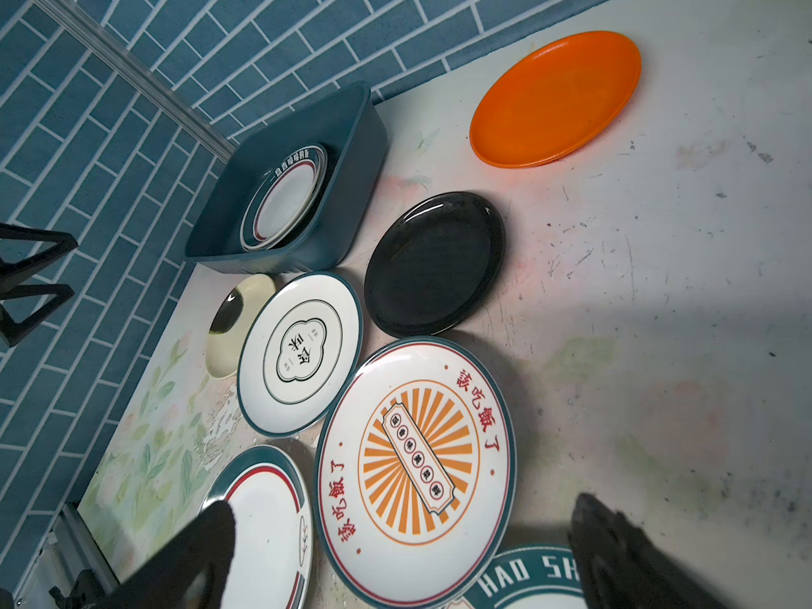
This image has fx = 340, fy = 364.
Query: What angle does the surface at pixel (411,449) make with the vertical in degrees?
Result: Approx. 86°
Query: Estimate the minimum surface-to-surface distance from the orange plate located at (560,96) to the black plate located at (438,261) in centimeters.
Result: Approx. 3.5 cm
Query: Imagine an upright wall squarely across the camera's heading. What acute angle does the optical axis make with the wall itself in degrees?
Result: Approx. 44°
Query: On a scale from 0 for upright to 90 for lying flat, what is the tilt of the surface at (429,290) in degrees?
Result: Approx. 84°
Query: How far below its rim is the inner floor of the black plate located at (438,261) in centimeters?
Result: Approx. 1.4 cm
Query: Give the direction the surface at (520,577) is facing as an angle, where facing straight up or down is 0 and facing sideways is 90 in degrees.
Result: Approx. 17°
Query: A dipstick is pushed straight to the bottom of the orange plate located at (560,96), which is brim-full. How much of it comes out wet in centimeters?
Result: Approx. 1.4 cm
